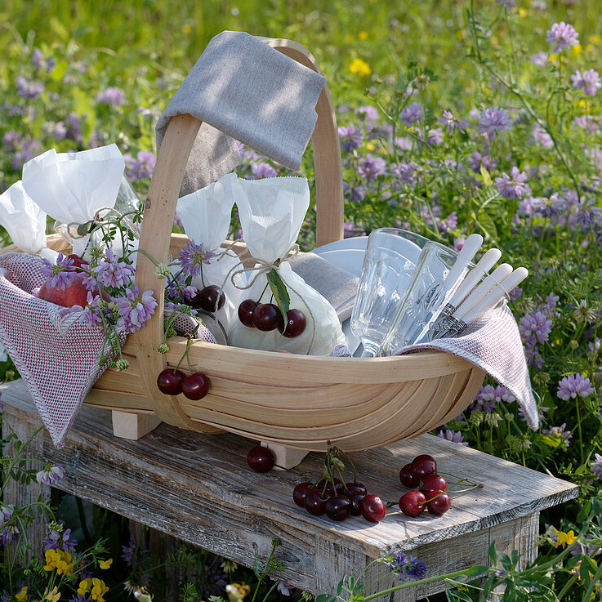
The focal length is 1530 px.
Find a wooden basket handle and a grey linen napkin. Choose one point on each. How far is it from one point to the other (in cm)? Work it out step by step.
Wooden basket handle: at (167, 211), depth ≈ 128.4 cm
Grey linen napkin: at (244, 107), depth ≈ 129.1 cm
Gap in the image plane ≈ 11.0 cm
Depth gap = 129.1 − 128.4 = 0.7 cm
Total distance = √(gap in the image plane² + depth gap²) = √(11.0² + 0.7²) = 11.0 cm
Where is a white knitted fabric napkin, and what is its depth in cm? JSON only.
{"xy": [43, 339], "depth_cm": 136.4}
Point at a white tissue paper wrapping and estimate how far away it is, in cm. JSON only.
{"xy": [269, 245], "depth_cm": 131.8}
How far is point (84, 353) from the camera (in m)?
1.35
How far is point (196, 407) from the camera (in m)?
1.35
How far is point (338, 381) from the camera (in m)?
1.25
